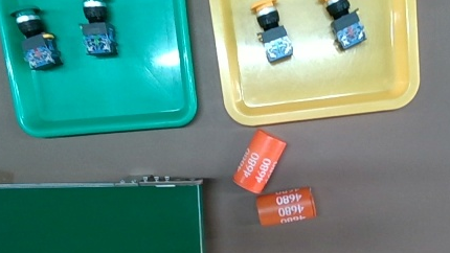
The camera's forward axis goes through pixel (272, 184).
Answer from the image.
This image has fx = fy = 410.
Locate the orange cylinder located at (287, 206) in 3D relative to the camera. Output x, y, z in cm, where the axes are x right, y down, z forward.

[2.0, 3.0, 56.6]

